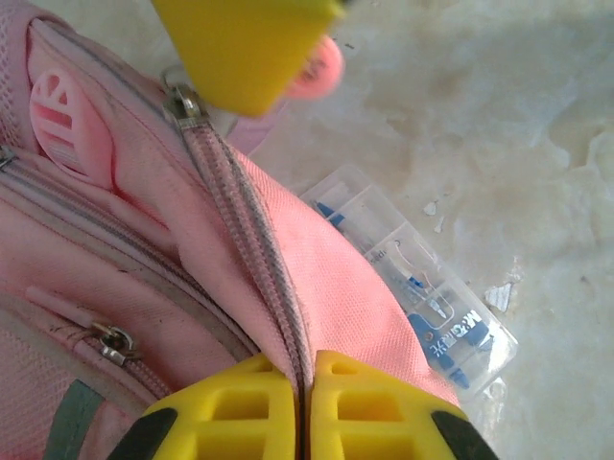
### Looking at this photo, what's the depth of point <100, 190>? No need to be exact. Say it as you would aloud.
One hundred forty-three millimetres.

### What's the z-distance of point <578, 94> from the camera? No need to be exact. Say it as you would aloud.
Two hundred twenty-four millimetres.

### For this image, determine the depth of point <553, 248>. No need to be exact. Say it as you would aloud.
One hundred ninety-seven millimetres.

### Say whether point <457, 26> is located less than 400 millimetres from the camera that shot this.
Yes.

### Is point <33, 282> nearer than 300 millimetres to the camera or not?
Yes.

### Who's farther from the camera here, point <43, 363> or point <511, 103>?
Point <511, 103>.

